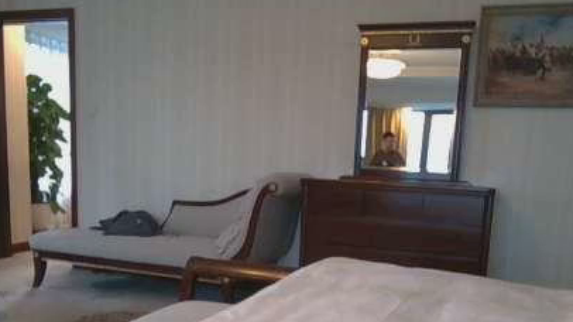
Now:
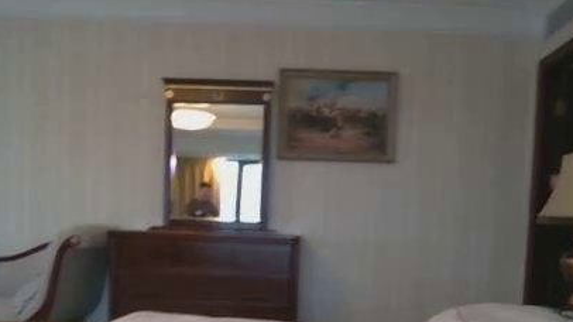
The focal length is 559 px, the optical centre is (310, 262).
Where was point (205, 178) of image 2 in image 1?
[391, 128]
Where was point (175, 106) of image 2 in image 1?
[370, 54]
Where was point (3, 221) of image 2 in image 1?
[210, 168]
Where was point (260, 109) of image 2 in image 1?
[458, 53]
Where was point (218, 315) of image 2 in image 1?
[404, 266]
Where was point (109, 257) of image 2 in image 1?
[302, 204]
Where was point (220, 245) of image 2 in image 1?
[411, 195]
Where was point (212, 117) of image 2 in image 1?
[402, 65]
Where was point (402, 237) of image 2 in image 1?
out of view
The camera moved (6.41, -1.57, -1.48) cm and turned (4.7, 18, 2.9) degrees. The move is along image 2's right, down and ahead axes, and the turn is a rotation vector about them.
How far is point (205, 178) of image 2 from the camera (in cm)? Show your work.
In image 1: (391, 128)
Lens distortion: small
Without the rotation = (391, 128) rotated by (-4.7, -18, -2.9) degrees = (208, 176)
Parallax in x = 208 − 205 = 3 px, too small to triangulate
Estimated depth ≈ 355.7 cm
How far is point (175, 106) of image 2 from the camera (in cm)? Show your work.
In image 1: (370, 54)
Lens distortion: small
Without the rotation = (370, 54) rotated by (-4.7, -18, -2.9) degrees = (184, 103)
Parallax in x = 184 − 175 = 9 px, too small to triangulate
Estimated depth ≈ 350.7 cm
